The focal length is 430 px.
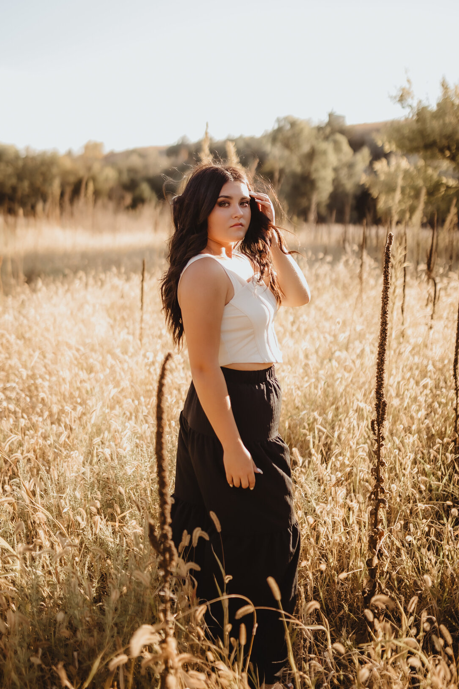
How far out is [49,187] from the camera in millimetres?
23528

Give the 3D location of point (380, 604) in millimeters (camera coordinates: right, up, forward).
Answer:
(425, -729, 1229)

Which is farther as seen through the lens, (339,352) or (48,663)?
(339,352)

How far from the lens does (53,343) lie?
369 centimetres

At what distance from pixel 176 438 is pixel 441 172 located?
1255 cm

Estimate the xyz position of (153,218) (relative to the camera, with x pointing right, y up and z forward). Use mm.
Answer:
(-2679, 4426, 15150)

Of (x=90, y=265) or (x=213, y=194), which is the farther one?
(x=90, y=265)

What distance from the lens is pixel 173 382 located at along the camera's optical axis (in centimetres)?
294

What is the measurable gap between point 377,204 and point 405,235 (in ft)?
33.2

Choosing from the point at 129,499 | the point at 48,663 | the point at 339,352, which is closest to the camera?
the point at 48,663

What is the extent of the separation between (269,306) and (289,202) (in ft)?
69.0

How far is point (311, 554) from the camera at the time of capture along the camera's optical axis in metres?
1.81

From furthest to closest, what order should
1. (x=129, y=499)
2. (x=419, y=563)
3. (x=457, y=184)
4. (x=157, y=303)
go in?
(x=457, y=184) > (x=157, y=303) > (x=129, y=499) > (x=419, y=563)

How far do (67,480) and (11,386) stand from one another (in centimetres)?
134

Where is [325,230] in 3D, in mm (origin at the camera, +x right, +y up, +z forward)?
(3209, 3799, 14400)

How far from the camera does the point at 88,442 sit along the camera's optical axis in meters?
2.46

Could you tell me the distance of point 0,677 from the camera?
136 centimetres

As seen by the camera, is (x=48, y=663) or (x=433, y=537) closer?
(x=48, y=663)

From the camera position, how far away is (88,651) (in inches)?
51.9

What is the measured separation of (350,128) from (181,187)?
34.5 meters

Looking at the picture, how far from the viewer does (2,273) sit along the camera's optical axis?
26.6 feet

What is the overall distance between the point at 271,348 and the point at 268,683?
3.81ft

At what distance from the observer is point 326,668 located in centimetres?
159
